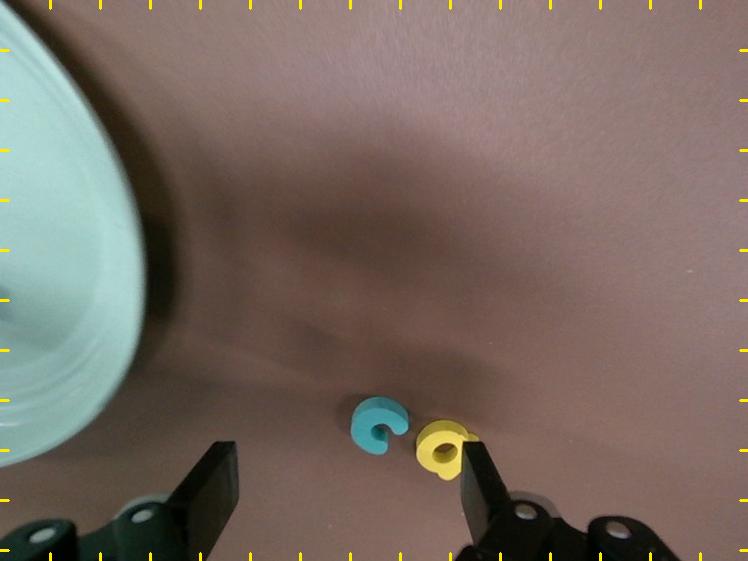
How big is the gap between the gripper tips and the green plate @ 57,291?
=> 13.0 centimeters.
